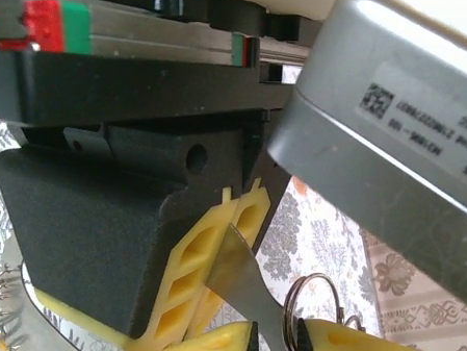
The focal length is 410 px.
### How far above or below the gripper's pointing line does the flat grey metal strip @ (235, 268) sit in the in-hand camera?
up 0.9 cm

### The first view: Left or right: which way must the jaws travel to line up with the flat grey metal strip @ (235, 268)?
left

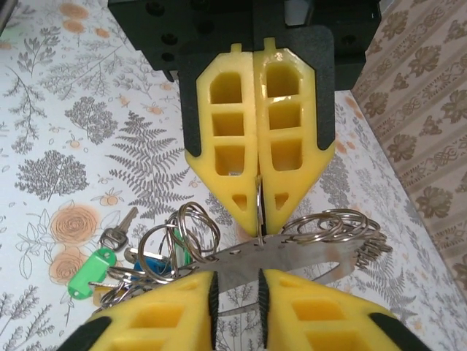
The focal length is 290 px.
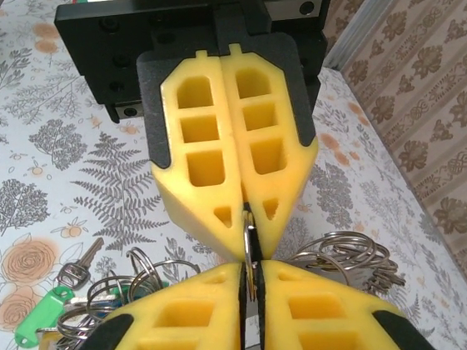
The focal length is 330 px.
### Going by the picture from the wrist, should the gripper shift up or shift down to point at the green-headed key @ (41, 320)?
down

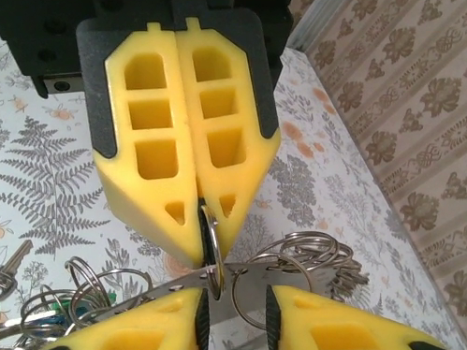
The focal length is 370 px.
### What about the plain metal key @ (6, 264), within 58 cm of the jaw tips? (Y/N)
Y

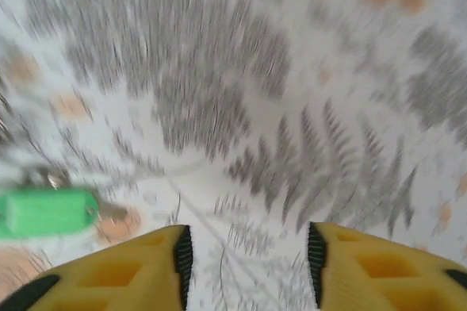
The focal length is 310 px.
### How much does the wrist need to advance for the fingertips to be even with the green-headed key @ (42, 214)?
approx. 4.6 cm

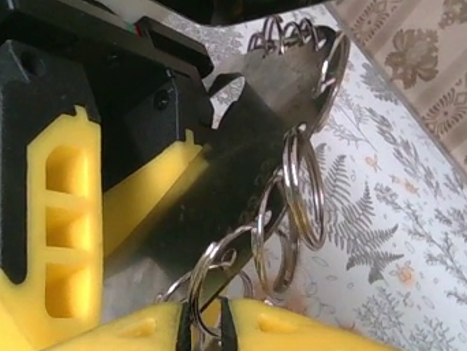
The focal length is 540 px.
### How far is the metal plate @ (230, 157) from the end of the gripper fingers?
approx. 4.4 cm

